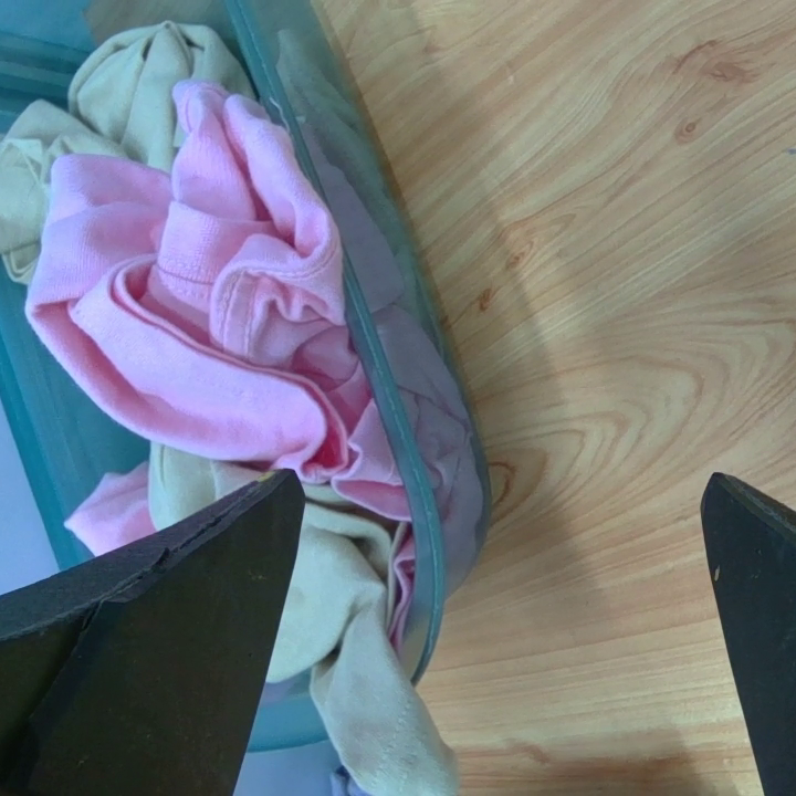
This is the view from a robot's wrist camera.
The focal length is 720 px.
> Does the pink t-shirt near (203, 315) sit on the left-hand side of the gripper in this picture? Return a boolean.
true
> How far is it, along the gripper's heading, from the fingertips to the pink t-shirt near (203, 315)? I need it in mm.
about 66mm
